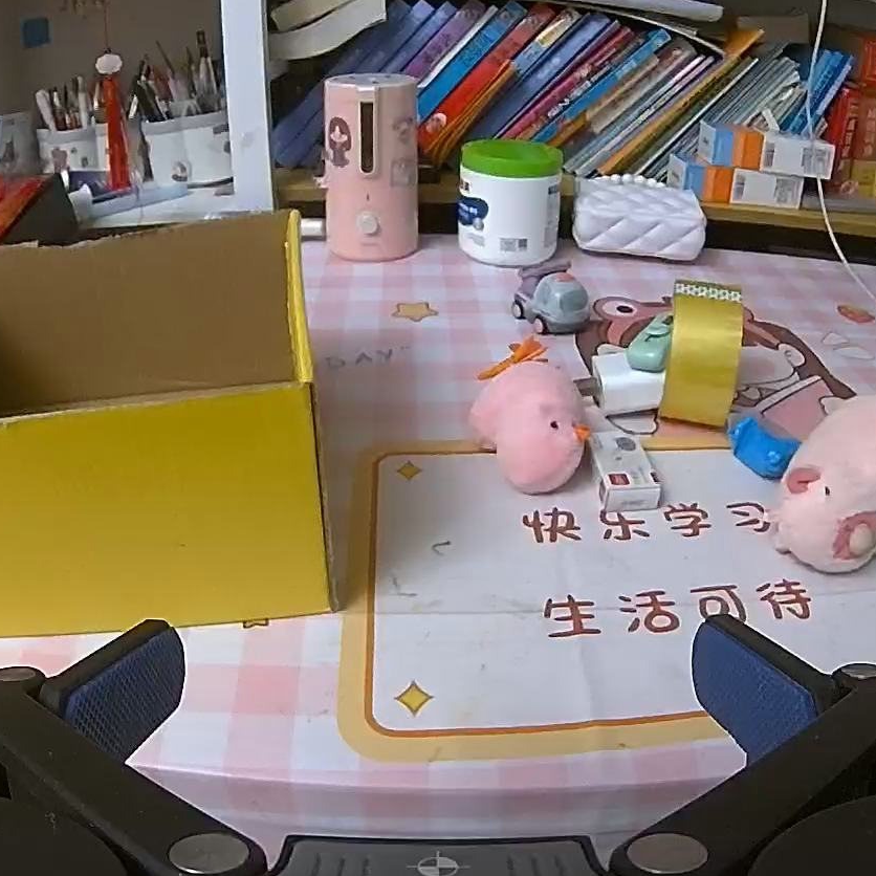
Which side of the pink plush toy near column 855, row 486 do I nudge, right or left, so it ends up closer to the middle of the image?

right

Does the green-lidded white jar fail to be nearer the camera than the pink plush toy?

yes

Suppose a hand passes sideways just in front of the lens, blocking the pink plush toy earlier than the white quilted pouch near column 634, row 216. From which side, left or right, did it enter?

right

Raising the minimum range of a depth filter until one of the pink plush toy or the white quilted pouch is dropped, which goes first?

the pink plush toy

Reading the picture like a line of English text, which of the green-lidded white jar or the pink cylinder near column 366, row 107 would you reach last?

the green-lidded white jar

